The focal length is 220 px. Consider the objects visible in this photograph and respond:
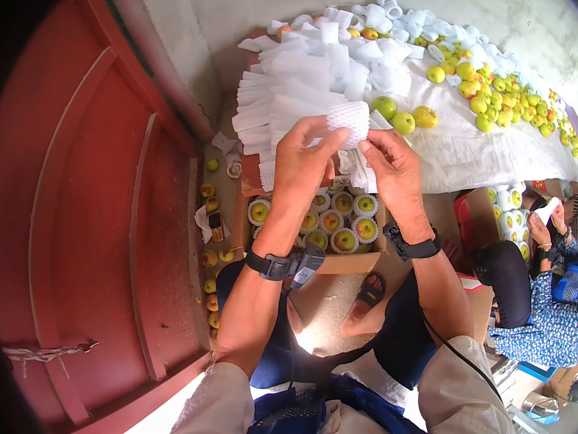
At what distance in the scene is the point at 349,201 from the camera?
2.235 feet

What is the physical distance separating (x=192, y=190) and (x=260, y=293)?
2.427 feet

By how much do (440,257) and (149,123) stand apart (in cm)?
85.7

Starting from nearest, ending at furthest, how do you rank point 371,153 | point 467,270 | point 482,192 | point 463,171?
point 371,153 → point 463,171 → point 482,192 → point 467,270

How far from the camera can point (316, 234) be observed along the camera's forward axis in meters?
0.656

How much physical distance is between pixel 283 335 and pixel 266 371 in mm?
93

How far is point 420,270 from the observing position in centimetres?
29.4

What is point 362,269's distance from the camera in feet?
2.035

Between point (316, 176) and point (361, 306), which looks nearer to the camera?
point (316, 176)

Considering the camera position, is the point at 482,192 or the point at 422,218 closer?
the point at 422,218

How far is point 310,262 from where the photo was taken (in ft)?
0.989

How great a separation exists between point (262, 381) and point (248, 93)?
0.685 meters

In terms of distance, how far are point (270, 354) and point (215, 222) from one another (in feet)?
2.005

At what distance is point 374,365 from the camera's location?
0.393 meters

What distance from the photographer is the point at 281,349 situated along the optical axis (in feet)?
1.245

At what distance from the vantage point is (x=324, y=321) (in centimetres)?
76.8

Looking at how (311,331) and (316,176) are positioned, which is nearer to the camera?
(316,176)

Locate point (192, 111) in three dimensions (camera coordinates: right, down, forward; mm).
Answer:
(-418, -438, 794)

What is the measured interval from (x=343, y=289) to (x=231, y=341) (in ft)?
1.934

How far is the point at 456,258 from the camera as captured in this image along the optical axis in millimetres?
728

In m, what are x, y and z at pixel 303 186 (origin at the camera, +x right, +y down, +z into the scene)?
(0.016, -0.035, 0.253)

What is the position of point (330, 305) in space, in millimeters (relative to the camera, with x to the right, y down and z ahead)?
(150, 335, 781)

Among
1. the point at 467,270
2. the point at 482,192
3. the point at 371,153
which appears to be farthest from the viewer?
the point at 467,270
